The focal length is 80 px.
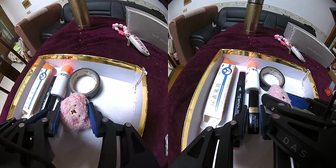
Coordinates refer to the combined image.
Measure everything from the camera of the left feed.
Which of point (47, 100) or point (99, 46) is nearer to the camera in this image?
point (47, 100)

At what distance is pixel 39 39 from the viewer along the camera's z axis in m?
0.919

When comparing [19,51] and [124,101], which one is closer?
[124,101]

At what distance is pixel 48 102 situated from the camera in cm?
13.6

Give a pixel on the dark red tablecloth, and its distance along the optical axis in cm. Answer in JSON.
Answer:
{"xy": [104, 43], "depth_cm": 20.5}

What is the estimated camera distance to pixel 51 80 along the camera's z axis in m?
0.170

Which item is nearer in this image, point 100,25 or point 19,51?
point 100,25

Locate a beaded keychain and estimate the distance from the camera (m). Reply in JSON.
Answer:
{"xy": [128, 34], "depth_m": 0.189}

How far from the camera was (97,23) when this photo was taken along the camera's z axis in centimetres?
28.2

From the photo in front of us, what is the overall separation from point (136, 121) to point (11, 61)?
114.89 inches

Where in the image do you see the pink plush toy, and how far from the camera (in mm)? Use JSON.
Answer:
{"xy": [74, 113], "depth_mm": 97}

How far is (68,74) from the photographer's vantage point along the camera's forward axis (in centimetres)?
14.9

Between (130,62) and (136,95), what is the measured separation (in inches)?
3.33

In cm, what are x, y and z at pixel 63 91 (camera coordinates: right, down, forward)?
(-3.4, 1.3, 13.4)

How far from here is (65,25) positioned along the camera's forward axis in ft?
1.044

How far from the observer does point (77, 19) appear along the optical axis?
239 mm

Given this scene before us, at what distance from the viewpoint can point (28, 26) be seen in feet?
2.124

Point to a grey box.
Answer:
(152,32)

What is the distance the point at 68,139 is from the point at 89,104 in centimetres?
7.4

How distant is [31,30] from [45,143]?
1245mm

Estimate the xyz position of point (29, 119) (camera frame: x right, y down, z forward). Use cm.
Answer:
(-8.1, 5.4, 9.1)
